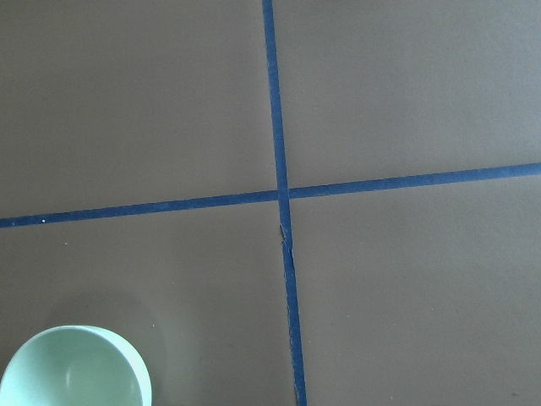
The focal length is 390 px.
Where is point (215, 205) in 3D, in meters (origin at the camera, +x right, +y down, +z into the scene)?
(-0.056, 0.003, 0.386)

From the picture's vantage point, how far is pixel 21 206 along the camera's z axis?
412 millimetres

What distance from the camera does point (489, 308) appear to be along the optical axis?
13.64 inches

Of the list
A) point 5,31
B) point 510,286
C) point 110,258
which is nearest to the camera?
point 510,286

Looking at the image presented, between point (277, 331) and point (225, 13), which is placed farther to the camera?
point (225, 13)

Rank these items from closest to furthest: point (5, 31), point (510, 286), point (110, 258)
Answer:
point (510, 286)
point (110, 258)
point (5, 31)

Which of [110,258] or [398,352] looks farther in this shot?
[110,258]

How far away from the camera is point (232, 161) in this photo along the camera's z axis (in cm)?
38.7

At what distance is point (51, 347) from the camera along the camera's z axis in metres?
0.359

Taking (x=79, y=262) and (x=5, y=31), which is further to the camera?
(x=5, y=31)

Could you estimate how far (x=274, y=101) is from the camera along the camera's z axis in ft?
1.266

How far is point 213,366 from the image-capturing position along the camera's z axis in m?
0.374

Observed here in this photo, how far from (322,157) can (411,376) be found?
215 millimetres

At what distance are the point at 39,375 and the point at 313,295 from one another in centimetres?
26.6

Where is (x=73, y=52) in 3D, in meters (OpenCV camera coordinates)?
(-0.213, -0.161, 0.418)

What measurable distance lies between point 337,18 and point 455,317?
0.303 meters

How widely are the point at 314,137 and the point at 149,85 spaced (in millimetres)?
179

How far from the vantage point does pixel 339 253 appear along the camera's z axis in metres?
0.367

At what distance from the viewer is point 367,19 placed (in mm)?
380

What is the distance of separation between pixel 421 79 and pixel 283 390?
0.318m

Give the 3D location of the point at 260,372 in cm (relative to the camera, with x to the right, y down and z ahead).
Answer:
(-1.0, 16.1, 36.8)

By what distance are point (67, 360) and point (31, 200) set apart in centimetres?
16.8

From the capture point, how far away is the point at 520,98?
14.04 inches
